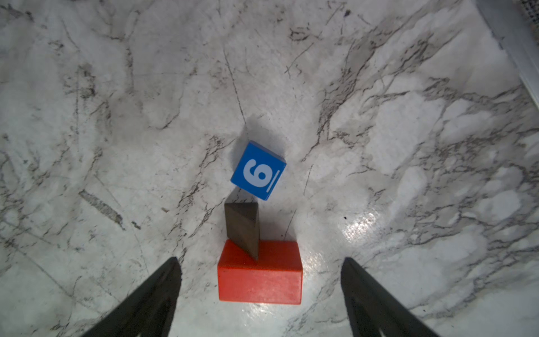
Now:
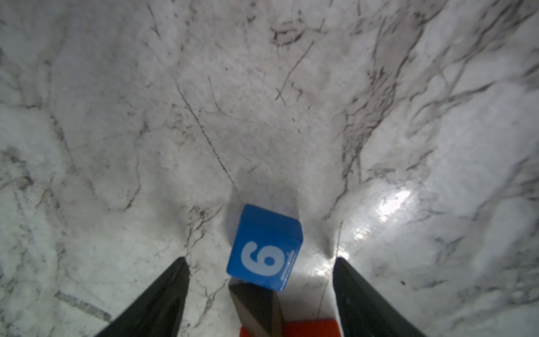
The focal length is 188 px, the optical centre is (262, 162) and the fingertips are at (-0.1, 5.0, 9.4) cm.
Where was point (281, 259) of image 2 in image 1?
[270, 175]
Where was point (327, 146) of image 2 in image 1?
[311, 110]
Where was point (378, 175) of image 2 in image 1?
[338, 136]
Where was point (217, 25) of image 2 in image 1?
[258, 18]
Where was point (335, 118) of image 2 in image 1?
[319, 93]
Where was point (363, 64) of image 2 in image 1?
[339, 63]
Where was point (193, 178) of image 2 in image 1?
[218, 114]
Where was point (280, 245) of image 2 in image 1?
[270, 165]
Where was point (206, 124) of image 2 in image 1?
[236, 78]
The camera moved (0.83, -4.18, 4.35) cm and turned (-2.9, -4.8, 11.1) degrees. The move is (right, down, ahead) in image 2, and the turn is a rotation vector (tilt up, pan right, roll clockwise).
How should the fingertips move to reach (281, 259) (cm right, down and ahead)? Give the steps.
Match in image 1: (270, 175)
Lens distortion: small
Corrected for the turn = (270, 175) rotated by (2.9, 4.8, -11.1) degrees = (287, 162)
Shift in y = 162 − 259 = -97 px
Pixels from centre = 162 − 162 = 0 px
Depth = (focal length × move down − pixels from centre × move ahead) / shift = (188 × (-4.18) − 0 × 4.35) / (-97) = (-785.84 − 0) / (-97) = -785.84 / (-97) = 8.1 cm
Right of the camera ≈ 0.8 cm
Down from the camera ≈ 3.9 cm
Offset = (right, down, depth) − fingertips = (0.8, 3.9, 8.1) − (-0.1, 5.0, 9.4) = (0.9, -1.1, -1.3) cm
If I closed now, would that point be between the fingertips? maybe
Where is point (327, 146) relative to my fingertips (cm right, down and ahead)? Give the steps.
Match in image 1: (311, 110)
Lens distortion: small
Corrected for the turn = (311, 110) rotated by (2.9, 4.8, -11.1) degrees = (317, 88)
Shift in y = 88 − 146 = -58 px
Pixels from centre = 88 − 162 = -74 px
Depth = (focal length × move down − pixels from centre × move ahead) / shift = (188 × (-4.18) − (-74) × 4.35) / (-58) = (-785.84 − (-321.9)) / (-58) = -463.94 / (-58) = 8.0 cm
Right of the camera = (x − centre x) × depth / focal length = (327 − 262) × 8.0 / 188 = 2.8 cm
Down from the camera = (y − centre y) × depth / focal length = (146 − 162) × 8.0 / 188 = -0.7 cm
Offset = (right, down, depth) − fingertips = (2.8, -0.7, 8.0) − (-0.1, 5.0, 9.4) = (2.9, -5.7, -1.4) cm
If I closed now, would that point be between the fingertips? no
